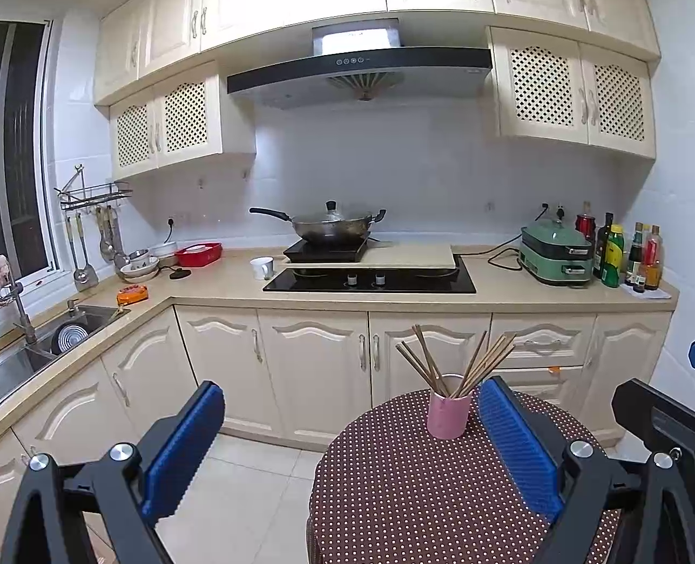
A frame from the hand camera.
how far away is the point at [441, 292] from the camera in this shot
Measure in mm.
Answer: 1032 mm.
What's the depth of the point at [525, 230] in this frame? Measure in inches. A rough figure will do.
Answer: The point at [525, 230] sits about 46 in away.
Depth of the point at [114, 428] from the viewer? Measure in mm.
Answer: Roughly 822 mm.
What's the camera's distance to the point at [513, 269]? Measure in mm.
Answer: Roughly 1188 mm from the viewpoint.
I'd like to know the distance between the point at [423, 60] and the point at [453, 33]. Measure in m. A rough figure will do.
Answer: About 0.35 m.
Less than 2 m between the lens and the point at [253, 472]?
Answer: Yes
